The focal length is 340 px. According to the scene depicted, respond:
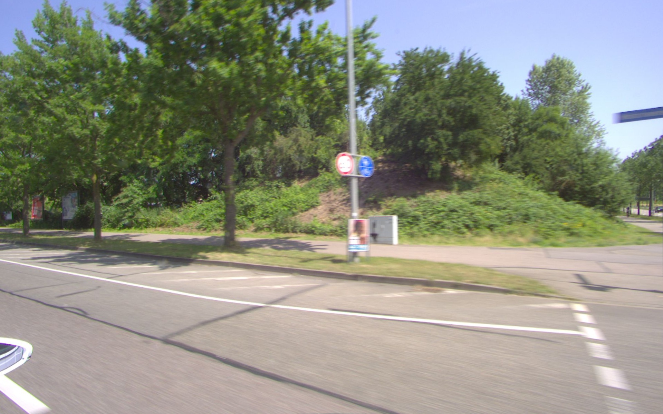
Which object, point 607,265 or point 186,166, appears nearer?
point 607,265

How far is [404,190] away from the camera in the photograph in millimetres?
20306

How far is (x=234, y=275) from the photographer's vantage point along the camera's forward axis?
864 centimetres

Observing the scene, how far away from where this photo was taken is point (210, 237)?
59.9 ft

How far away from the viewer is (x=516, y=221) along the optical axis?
54.8ft

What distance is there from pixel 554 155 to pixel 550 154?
1.75 ft

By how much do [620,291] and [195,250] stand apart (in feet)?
40.3

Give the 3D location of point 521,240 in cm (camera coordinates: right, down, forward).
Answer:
(788, 110, 1405)

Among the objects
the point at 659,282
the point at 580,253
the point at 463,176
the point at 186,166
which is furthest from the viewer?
the point at 186,166

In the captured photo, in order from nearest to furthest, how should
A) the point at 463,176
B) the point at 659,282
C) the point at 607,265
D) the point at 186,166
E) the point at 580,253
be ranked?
the point at 659,282 → the point at 607,265 → the point at 580,253 → the point at 463,176 → the point at 186,166

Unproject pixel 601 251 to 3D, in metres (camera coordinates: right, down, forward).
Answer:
(8.96, 1.23, 11.29)

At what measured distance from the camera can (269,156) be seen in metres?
24.5

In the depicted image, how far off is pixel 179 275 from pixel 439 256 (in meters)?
7.50

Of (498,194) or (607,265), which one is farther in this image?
(498,194)

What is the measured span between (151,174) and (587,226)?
1185 inches

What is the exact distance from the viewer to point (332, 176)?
23.2 meters

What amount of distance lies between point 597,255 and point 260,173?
23947 millimetres

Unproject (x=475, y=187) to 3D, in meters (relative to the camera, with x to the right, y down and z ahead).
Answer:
(8.36, -1.43, 19.75)

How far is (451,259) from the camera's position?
1011cm

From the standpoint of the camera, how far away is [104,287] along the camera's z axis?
7.25 metres

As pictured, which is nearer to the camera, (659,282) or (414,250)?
(659,282)

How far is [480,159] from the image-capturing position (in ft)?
63.3

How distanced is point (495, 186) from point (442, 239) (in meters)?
8.51
